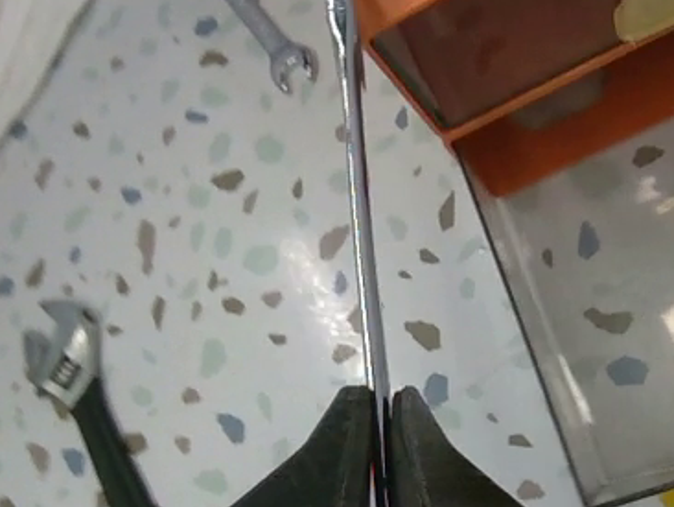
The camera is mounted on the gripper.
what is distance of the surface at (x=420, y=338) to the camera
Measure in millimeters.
324 mm
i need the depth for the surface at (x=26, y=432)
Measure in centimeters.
41.6 cm
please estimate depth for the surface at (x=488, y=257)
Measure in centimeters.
31.8 cm
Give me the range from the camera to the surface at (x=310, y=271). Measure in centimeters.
35.7 cm
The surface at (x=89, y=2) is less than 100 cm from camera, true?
Yes
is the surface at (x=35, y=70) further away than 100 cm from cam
No
